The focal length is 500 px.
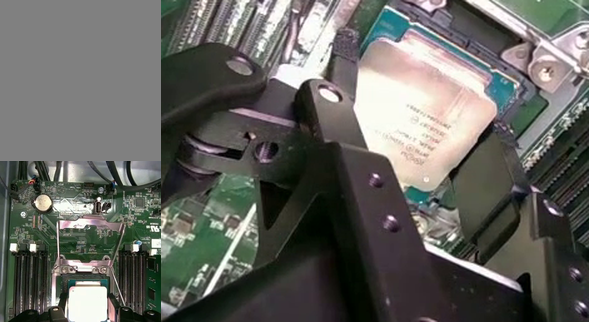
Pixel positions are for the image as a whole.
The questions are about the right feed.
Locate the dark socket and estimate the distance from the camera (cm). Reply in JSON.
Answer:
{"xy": [468, 22], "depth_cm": 14.2}

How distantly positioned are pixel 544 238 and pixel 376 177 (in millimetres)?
39

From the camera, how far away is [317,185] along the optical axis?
9.0cm

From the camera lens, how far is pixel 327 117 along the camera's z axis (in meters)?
0.101

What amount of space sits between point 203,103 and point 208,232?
0.395ft

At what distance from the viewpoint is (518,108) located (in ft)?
0.505

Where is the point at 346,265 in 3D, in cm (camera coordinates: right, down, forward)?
(-0.4, 1.5, 7.3)

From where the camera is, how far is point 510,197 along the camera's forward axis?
0.125 metres

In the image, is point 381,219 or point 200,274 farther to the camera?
point 200,274

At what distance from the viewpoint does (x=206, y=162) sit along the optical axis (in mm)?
101

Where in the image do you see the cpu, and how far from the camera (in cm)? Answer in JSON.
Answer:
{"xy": [419, 108], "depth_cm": 14.4}

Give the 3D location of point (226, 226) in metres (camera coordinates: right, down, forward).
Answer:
(-0.058, 0.025, 0.195)

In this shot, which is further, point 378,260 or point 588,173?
point 588,173

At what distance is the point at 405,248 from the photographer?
7.5cm

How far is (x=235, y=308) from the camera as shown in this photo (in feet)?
0.200

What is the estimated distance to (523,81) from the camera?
0.147 meters

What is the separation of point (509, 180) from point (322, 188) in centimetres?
5.9

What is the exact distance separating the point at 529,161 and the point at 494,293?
0.086m
